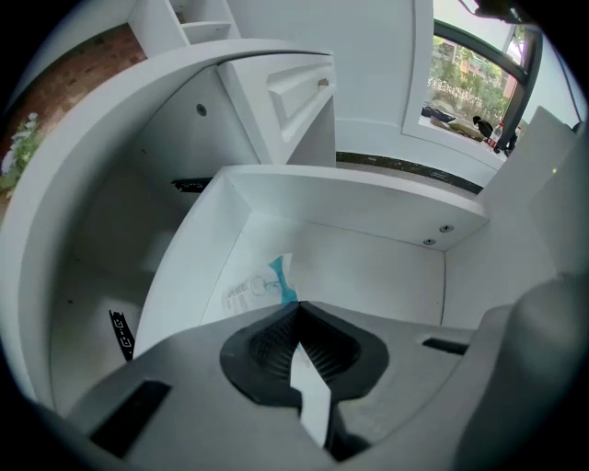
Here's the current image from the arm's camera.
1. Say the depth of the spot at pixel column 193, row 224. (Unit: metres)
0.13
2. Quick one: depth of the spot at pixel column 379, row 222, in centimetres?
14
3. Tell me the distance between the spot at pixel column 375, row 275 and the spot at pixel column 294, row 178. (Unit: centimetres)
14
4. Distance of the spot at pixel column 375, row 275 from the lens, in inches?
6
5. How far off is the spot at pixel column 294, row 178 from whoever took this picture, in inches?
5
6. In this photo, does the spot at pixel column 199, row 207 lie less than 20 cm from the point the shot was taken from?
yes
